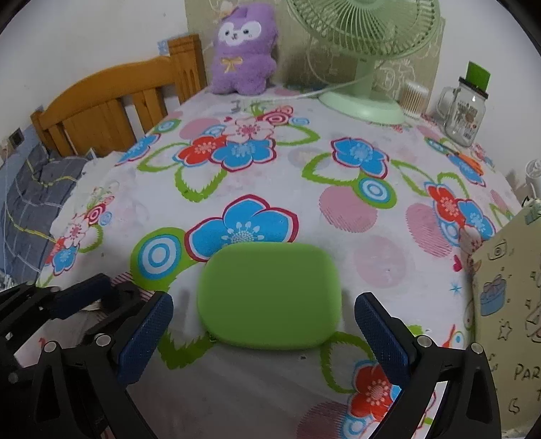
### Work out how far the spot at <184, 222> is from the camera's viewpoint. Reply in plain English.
Close to 6.9 inches.

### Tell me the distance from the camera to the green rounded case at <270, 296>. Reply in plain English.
Somewhere near 4.9 inches.

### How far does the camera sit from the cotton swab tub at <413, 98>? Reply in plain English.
Maybe 13.0 inches.

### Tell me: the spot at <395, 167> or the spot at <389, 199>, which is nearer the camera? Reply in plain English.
That's the spot at <389, 199>.

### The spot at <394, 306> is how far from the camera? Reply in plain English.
It's roughly 5.0 inches from the lens.

